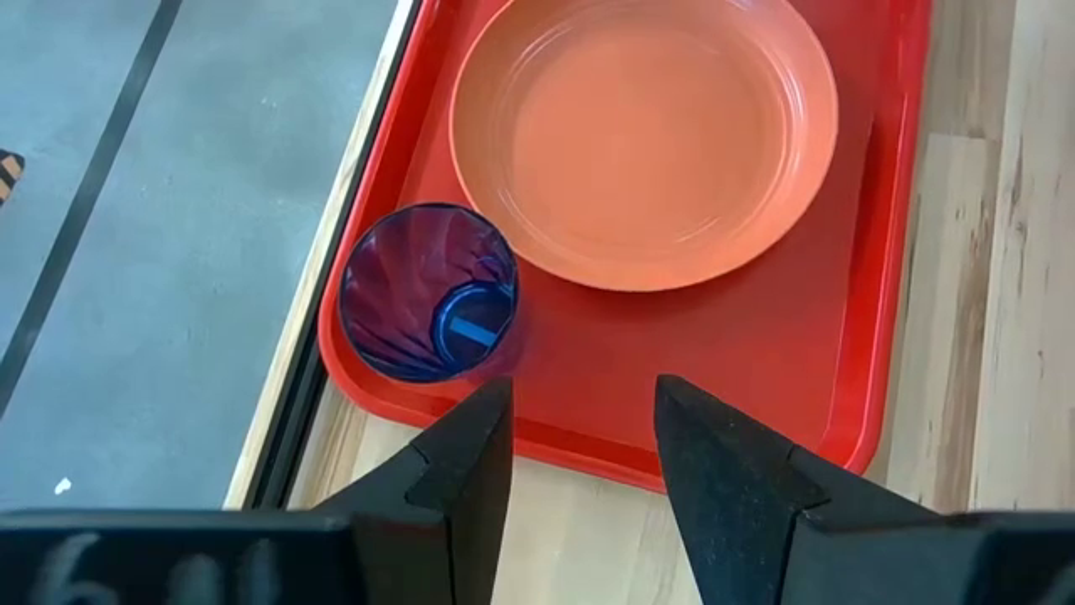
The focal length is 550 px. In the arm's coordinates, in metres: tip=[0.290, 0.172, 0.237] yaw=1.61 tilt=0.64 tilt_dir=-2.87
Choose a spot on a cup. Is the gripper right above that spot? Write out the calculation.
Cup: at (427, 315)
Where the gripper would land: (625, 441)
Offset right in the image ≈ -0.126 m
Offset up in the image ≈ 0.082 m
Image right, in the arm's axes = (cos(yaw), sin(yaw)) = (cos(1.61), sin(1.61)) = (-0.039, 0.999)
Image up, in the arm's axes = (-sin(yaw), cos(yaw)) = (-0.999, -0.039)
Move = offset right × image right + offset up × image up = -0.126 × (-0.039, 0.999) + 0.082 × (-0.999, -0.039) = (-0.077, -0.129) m
New position = tip + move = (0.290, 0.172) + (-0.077, -0.129) = (0.213, 0.043) m
Distance to move = √((-0.077)² + (-0.129)²) = 0.150 m
Lined up (within 0.02 m)? 0.150 ≥ 0.02, so no
